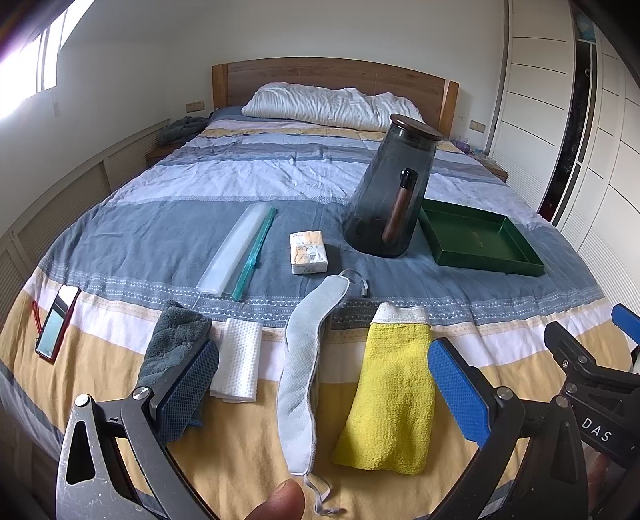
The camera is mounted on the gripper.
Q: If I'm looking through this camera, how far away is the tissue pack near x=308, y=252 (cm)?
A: roughly 37.6 cm
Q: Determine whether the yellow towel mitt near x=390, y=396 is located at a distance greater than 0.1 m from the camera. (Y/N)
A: Y
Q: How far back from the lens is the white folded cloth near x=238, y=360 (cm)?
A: roughly 26.0 cm
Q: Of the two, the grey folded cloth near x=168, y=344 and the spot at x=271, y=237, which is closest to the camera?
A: the grey folded cloth near x=168, y=344
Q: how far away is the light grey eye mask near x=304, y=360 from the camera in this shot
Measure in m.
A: roughly 0.235 m
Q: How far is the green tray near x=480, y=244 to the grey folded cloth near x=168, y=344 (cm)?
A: roughly 61.2 cm
